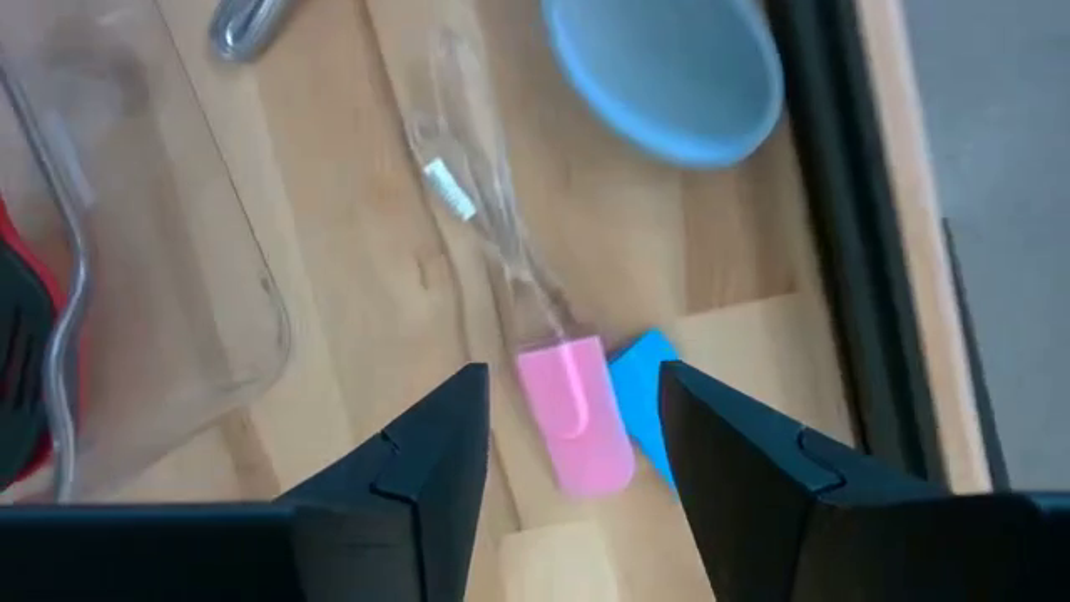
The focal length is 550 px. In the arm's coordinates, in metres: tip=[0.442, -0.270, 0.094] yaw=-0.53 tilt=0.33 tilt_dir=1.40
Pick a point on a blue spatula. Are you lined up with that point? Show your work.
Blue spatula: at (644, 377)
Spot straight below the gripper: (592, 338)
Gap right in the image ~ 0.020 m
Gap up in the image ~ -0.014 m
Image right, in the arm's axes = (cos(yaw), sin(yaw)) = (cos(-0.53), sin(-0.53)) = (0.863, -0.506)
Image up, in the arm's axes = (-sin(yaw), cos(yaw)) = (0.506, 0.863)
Move = gap right * image right + gap up * image up = 0.020 * (0.863, -0.506) + (-0.014) * (0.506, 0.863) = (0.010, -0.022) m
Target = tip + move = (0.442, -0.270) + (0.010, -0.022) = (0.452, -0.292) m
Length of the move = sqrt(0.010**2 + (-0.022)**2) = 0.024 m
Lined up (within 0.02 m)? 0.024 >= 0.02, so no
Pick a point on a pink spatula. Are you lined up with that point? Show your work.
Pink spatula: at (572, 420)
Spot straight below the gripper: (592, 338)
Gap right in the image ~ -0.006 m
Gap up in the image ~ -0.030 m
Image right, in the arm's axes = (cos(yaw), sin(yaw)) = (cos(-0.53), sin(-0.53)) = (0.863, -0.506)
Image up, in the arm's axes = (-sin(yaw), cos(yaw)) = (0.506, 0.863)
Move = gap right * image right + gap up * image up = -0.006 * (0.863, -0.506) + (-0.030) * (0.506, 0.863) = (-0.020, -0.023) m
Target = tip + move = (0.442, -0.270) + (-0.020, -0.023) = (0.422, -0.293) m
Length of the move = sqrt((-0.020)**2 + (-0.023)**2) = 0.030 m
Lined up (within 0.02 m)? 0.030 >= 0.02, so no
